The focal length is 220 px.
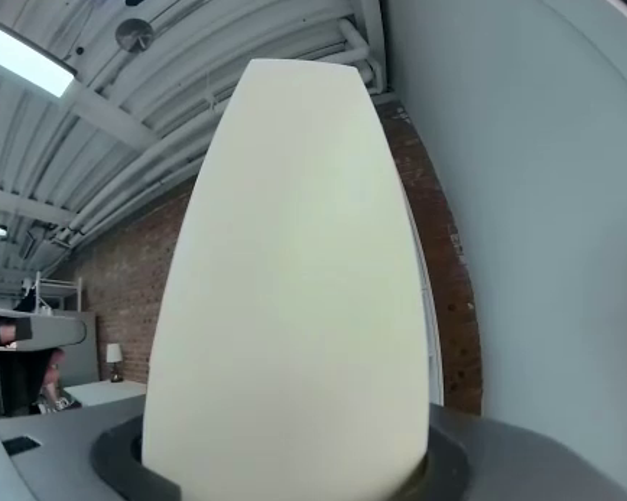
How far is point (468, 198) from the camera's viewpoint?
999mm

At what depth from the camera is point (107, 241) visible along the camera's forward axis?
1.956 meters

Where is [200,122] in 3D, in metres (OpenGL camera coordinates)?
(-0.735, 0.895, -1.260)

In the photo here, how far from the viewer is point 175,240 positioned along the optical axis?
5.351ft

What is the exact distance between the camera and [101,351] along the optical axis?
159.4 centimetres

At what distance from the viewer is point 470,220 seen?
1.019 meters

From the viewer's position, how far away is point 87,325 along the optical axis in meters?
1.615

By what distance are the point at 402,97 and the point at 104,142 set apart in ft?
8.332

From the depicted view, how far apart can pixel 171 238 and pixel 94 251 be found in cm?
163.8

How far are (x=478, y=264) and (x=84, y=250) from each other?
421.8 cm

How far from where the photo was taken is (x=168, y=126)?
1523 millimetres

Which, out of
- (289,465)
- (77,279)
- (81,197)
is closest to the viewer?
(289,465)

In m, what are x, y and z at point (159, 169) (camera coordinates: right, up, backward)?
(-1.255, 0.711, -1.514)

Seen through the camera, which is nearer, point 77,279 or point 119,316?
point 119,316

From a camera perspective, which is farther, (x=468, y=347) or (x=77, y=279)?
(x=77, y=279)

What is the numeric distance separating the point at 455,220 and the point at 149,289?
7.729ft

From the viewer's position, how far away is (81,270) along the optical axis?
203.4 cm

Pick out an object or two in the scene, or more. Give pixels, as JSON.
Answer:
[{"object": "board", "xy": [292, 290]}]
